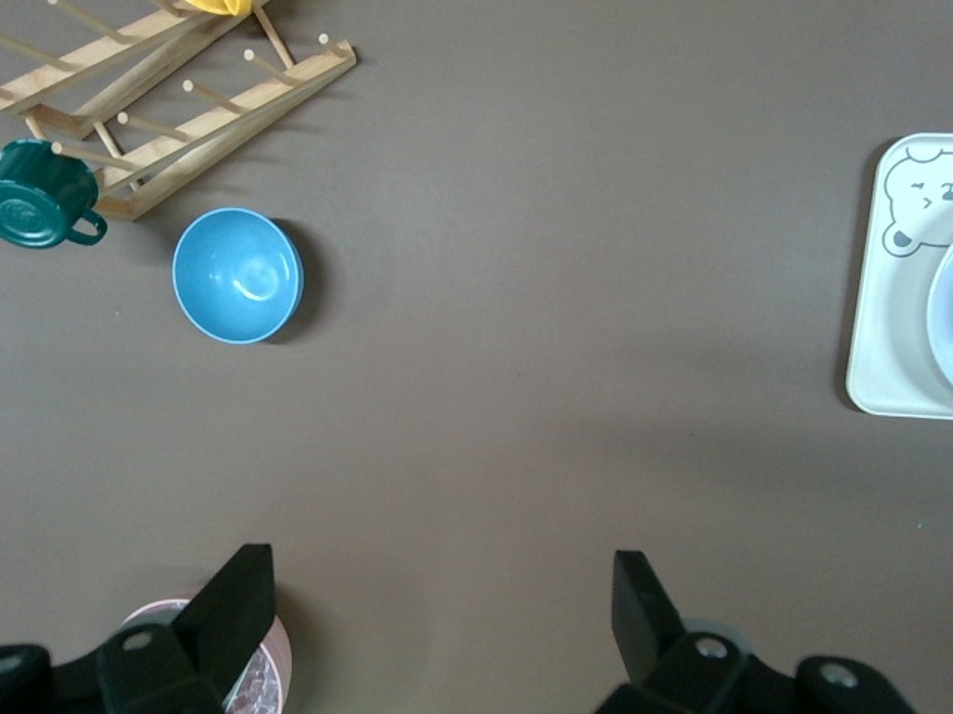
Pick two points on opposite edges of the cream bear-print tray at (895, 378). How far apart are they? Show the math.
Real size ≈ 26.2 cm
Edges: (900, 142), (900, 415)
Size in pixels = 415 − 142 = 273 px
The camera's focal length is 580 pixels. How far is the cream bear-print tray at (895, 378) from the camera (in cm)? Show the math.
Distance from the camera = focal length × real size ÷ size in pixels = 580 × 26.2 ÷ 273 = 55.7 cm
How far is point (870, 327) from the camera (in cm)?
56.0
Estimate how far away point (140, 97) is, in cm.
61.3
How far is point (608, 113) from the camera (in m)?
0.561
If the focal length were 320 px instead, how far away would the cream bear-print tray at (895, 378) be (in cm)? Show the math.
Distance from the camera = focal length × real size ÷ size in pixels = 320 × 26.2 ÷ 273 = 30.7 cm
